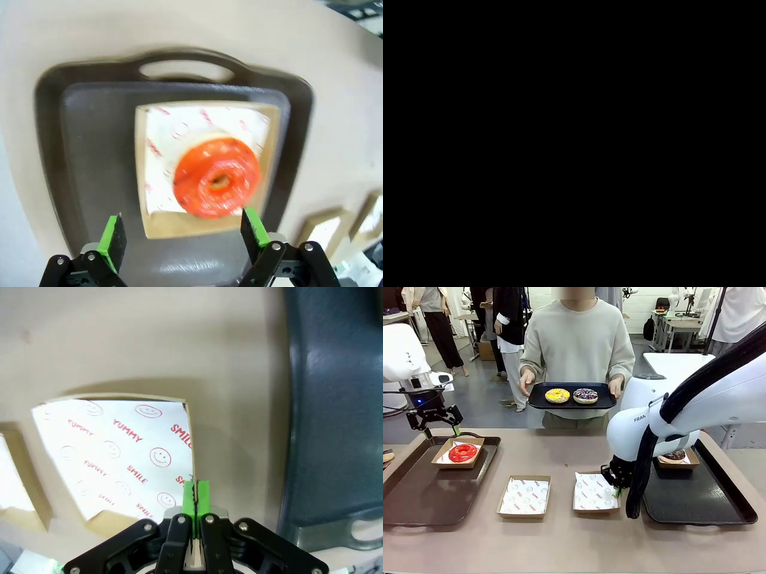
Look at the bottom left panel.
> closer one? the surface at <300, 564> / the surface at <97, 331>
The surface at <300, 564> is nearer.
> Let me know the depth of the box at <120, 457>.
163 millimeters from the camera.
> Looking at this photo, what's the depth of the surface at <353, 302>?
Roughly 110 millimeters from the viewpoint.
> the depth at the surface at <135, 502>?
Its depth is about 187 millimeters.
> For this image, determine the depth of the surface at <47, 362>.
157 millimeters or so.
